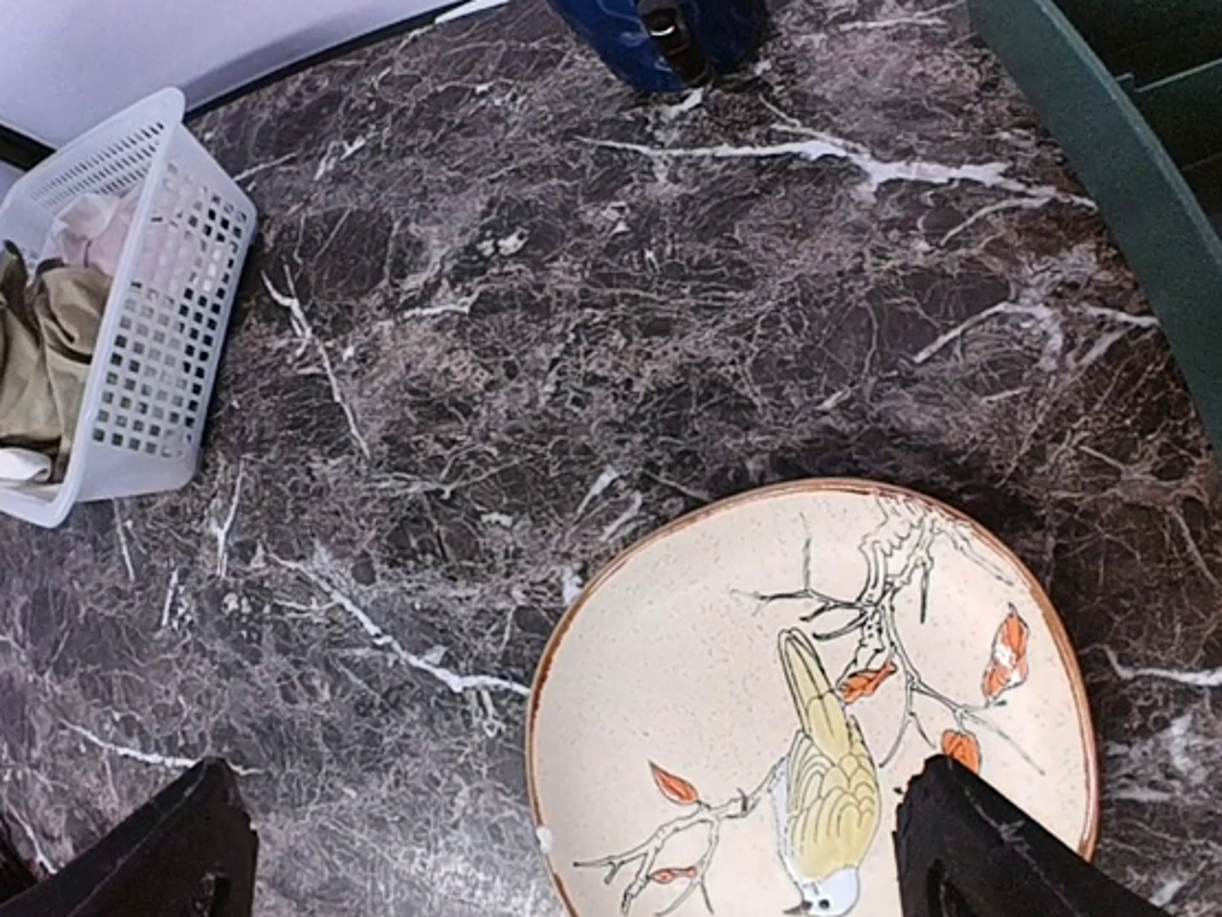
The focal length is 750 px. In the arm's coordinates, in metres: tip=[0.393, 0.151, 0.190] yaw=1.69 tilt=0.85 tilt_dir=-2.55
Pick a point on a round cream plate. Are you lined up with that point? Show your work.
Round cream plate: at (750, 682)
Where the gripper would land, going straight down: (802, 739)
Offset right in the picture ≈ -0.018 m
Offset up in the picture ≈ 0.020 m
Picture right, in the arm's axes = (cos(yaw), sin(yaw)) = (cos(1.69), sin(1.69)) = (-0.119, 0.993)
Picture up, in the arm's axes = (-sin(yaw), cos(yaw)) = (-0.993, -0.119)
Move = offset right × picture right + offset up × picture up = -0.018 × (-0.119, 0.993) + 0.020 × (-0.993, -0.119) = (-0.018, -0.020) m
Target = tip + move = (0.393, 0.151) + (-0.018, -0.020) = (0.375, 0.131) m
Length of the move = √((-0.018)² + (-0.020)²) = 0.027 m
Lined up (within 0.02 m)? 0.027 ≥ 0.02, so no
